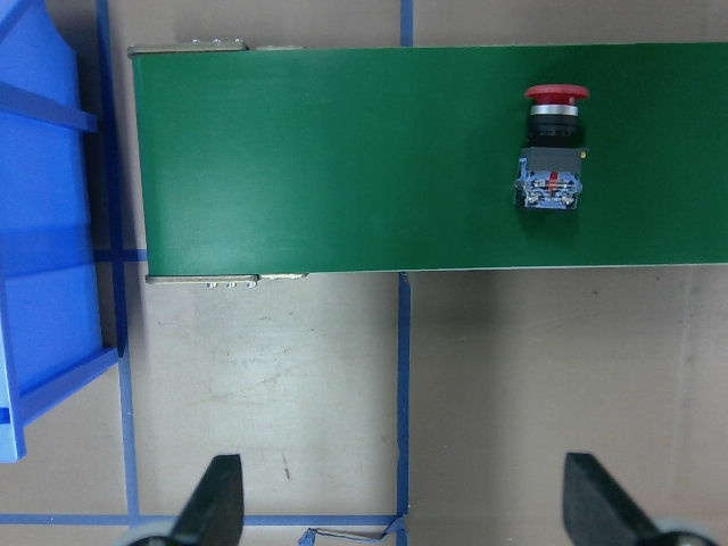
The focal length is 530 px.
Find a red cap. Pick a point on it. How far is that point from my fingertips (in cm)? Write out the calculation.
Where the fingertips would meet: pixel (407, 464), depth ≈ 16.0 cm
Red cap: pixel (552, 93), depth ≈ 34.3 cm
Forward = object depth - fingertip depth = 34.3 - 16.0 = 18.3 cm
Right of the fingertips ≈ 10.8 cm
Down from the fingertips ≈ -17.5 cm
Distance = √(forward² + right² + down²) = √(18.3² + 10.8² + (-17.5)²) = 27.5 cm
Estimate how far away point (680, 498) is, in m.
0.47
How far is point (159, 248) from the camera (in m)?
0.37
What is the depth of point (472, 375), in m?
0.45
